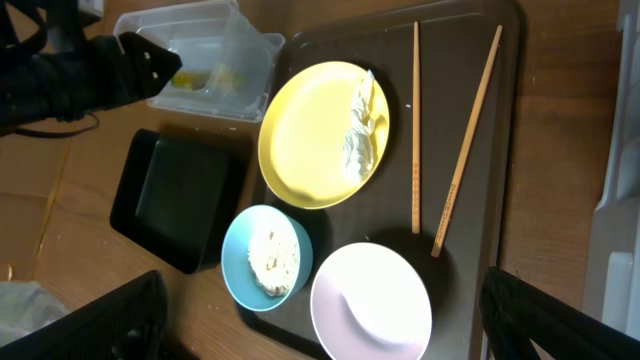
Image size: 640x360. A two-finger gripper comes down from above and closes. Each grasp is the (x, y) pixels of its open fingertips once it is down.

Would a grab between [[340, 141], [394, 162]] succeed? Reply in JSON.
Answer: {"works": true}

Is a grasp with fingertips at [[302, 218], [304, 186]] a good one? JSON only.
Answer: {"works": false, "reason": "blocked"}

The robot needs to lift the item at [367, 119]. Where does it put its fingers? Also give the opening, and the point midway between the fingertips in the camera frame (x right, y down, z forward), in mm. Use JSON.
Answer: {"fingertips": [[335, 136], [400, 149]], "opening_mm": 84, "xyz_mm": [56, -41, 372]}

